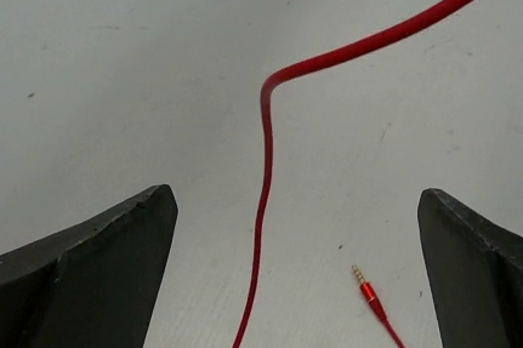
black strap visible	Nope
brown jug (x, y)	Not in the image
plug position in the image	x=359, y=277
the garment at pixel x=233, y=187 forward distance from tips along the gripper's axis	Garment not found
